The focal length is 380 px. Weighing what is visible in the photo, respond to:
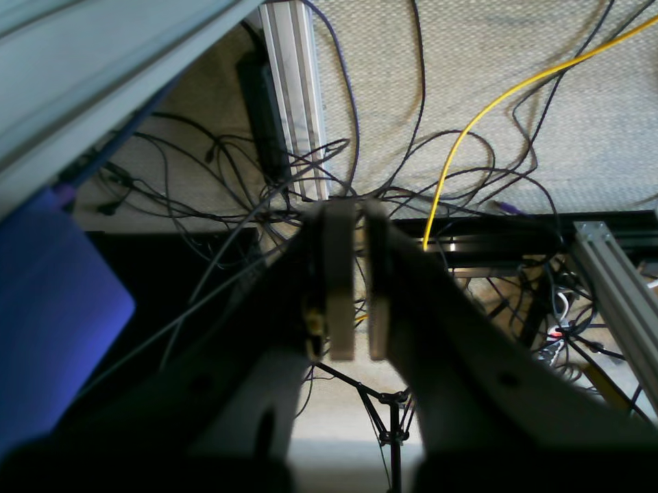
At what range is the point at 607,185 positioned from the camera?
0.588 metres

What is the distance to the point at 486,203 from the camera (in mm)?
636

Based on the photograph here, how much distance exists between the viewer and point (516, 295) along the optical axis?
74.5cm

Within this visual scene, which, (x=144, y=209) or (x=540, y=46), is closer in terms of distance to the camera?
(x=540, y=46)

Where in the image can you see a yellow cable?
(500, 98)

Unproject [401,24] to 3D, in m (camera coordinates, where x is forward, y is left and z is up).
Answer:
(0.463, -0.091, 0.277)

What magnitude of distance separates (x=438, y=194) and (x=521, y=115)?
174 mm

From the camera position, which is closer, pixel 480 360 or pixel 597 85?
pixel 480 360

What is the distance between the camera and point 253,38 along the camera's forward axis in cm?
49.0

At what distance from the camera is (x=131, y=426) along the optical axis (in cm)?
5.2

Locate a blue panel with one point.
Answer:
[5, 329]

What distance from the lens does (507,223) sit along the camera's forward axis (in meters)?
0.638

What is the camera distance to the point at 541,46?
46.1 cm

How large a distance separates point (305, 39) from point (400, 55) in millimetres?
125

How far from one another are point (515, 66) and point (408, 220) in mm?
282

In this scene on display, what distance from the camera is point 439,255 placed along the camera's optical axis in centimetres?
66.2

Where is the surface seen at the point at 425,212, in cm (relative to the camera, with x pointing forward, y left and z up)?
(64.3, -17.0, 5.9)

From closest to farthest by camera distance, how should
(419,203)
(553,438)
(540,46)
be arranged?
(553,438), (540,46), (419,203)

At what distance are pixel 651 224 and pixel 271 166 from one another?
0.641 metres
